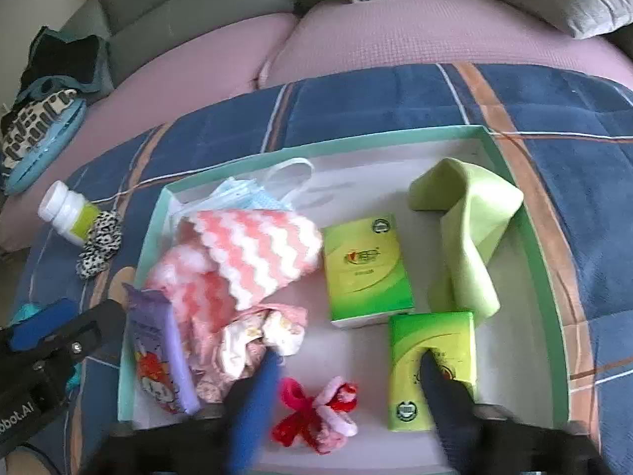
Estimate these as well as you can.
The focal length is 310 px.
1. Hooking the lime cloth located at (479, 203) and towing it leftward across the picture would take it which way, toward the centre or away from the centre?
Toward the centre
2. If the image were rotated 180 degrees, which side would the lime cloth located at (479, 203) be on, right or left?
Left
